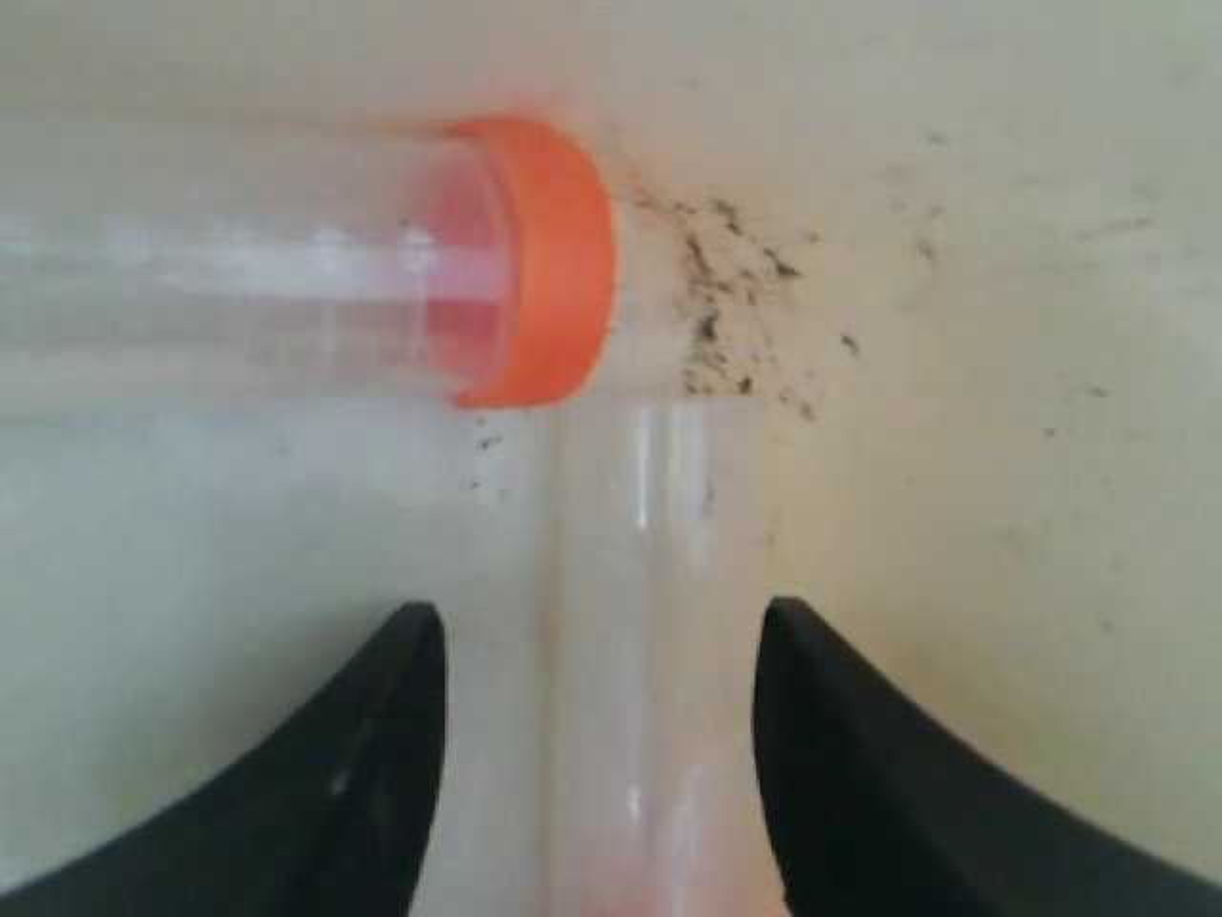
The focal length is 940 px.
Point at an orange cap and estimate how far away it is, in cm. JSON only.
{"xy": [562, 234], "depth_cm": 10.7}
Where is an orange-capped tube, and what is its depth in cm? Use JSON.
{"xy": [180, 258], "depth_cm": 9.3}
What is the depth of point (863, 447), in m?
0.13
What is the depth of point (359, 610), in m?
0.12
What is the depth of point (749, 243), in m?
0.13
